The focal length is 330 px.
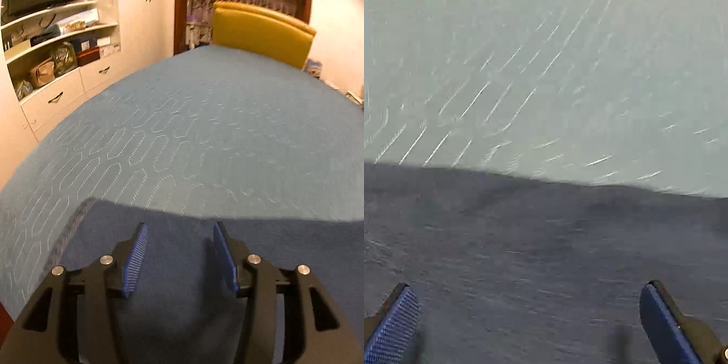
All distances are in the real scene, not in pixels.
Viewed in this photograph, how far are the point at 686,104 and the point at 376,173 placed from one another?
9.31 inches

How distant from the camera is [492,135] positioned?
0.213m

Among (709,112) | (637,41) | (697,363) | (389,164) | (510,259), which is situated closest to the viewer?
(697,363)

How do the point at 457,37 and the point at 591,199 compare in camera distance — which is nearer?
the point at 591,199

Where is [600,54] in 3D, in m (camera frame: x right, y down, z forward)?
(0.051, -0.117, 0.288)

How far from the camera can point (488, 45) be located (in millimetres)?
284

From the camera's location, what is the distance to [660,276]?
15.3cm

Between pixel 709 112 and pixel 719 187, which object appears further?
pixel 709 112

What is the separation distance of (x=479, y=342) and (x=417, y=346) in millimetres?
28

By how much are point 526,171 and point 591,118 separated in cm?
6.8

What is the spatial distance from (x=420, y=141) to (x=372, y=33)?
19.3 cm

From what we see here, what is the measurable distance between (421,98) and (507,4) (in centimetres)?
18.6

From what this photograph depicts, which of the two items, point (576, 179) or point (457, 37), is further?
point (457, 37)

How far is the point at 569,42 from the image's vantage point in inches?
11.66

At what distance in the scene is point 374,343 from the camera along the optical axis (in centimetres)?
7.5

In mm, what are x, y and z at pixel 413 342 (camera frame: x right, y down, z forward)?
(-58, 71, 128)

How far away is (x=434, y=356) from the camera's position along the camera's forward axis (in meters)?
0.125

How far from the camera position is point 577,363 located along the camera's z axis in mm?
128

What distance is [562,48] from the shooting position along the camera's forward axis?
0.288 meters

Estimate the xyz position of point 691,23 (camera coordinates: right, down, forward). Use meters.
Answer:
(0.189, -0.205, 0.368)

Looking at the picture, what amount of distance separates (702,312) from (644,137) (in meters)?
0.126

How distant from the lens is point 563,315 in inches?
5.56

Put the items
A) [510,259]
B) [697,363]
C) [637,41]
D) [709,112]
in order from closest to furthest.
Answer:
[697,363] < [510,259] < [709,112] < [637,41]
